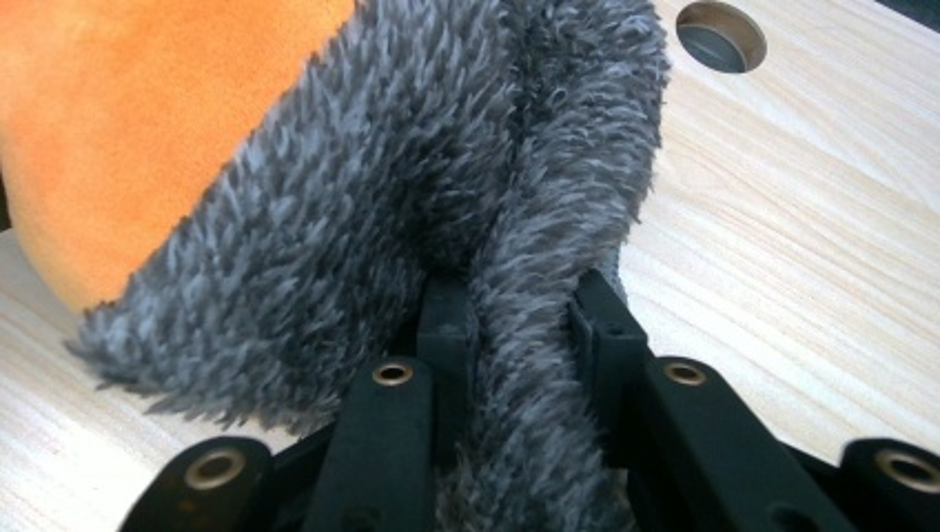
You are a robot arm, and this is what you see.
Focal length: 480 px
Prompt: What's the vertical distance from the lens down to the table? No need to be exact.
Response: 18 centimetres

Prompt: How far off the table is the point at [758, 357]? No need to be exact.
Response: 0 centimetres

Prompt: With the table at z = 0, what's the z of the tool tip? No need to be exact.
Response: 7 centimetres

